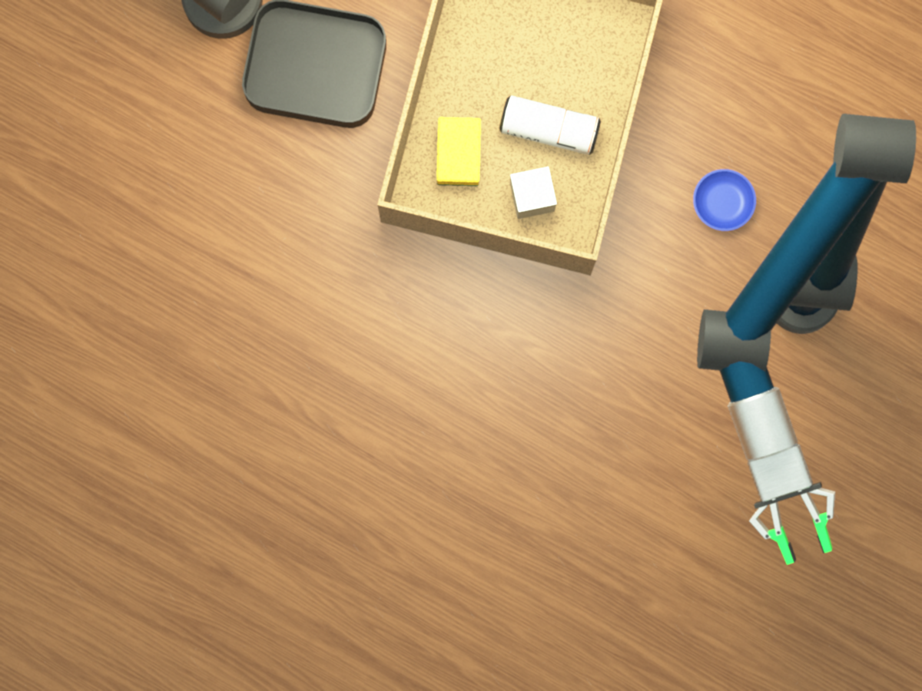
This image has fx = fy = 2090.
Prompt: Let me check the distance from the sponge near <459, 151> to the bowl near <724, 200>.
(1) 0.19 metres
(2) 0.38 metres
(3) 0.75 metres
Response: (2) 0.38 metres

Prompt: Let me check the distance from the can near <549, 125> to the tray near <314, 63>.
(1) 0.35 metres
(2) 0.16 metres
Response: (1) 0.35 metres

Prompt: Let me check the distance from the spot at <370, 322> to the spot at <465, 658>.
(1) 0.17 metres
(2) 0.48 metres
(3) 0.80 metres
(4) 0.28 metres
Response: (2) 0.48 metres

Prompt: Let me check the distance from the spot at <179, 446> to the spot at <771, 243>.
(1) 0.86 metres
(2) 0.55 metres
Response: (1) 0.86 metres

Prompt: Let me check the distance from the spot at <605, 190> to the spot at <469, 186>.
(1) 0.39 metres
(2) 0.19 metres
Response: (2) 0.19 metres

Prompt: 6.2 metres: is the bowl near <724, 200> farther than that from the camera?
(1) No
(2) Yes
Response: (1) No

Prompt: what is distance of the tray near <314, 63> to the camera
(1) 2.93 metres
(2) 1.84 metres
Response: (1) 2.93 metres

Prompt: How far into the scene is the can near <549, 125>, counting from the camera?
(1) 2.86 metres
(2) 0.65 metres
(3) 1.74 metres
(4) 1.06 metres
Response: (1) 2.86 metres

